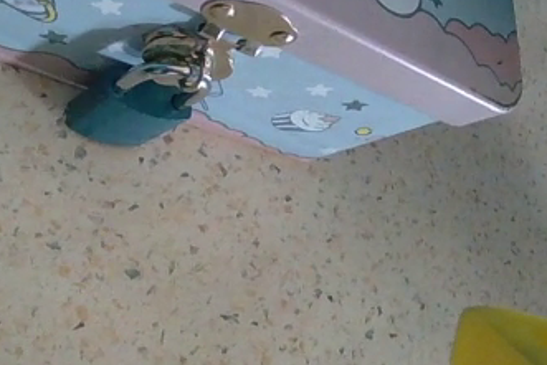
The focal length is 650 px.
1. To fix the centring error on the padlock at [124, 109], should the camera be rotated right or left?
left
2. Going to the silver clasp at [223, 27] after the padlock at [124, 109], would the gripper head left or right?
right
